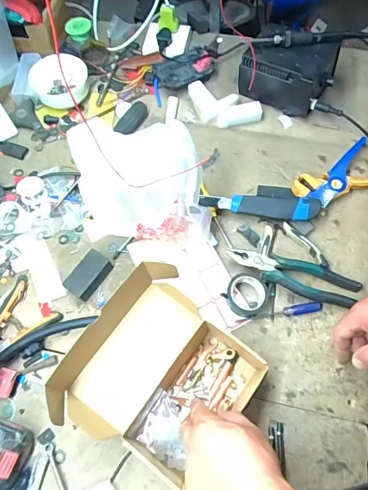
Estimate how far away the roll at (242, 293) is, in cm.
57.0
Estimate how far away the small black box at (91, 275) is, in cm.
59.9
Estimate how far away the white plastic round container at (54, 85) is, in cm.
73.9
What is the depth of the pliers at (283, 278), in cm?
57.5
